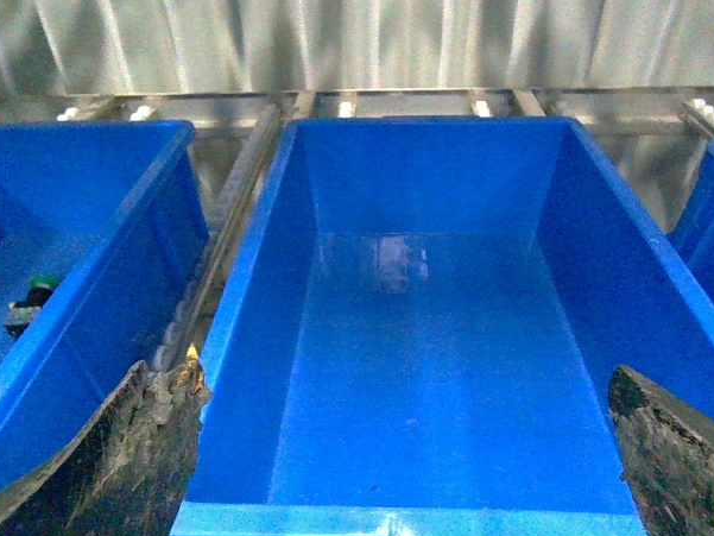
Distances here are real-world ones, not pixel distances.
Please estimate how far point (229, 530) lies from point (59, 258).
About 63.0 cm.

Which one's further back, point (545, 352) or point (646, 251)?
Point (545, 352).

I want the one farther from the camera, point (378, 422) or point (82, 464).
Point (378, 422).

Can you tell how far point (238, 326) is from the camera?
About 35.8 cm.

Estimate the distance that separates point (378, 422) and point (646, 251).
About 29.3 cm.

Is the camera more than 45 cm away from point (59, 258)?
Yes.

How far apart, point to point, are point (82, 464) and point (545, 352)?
About 53.0 cm.

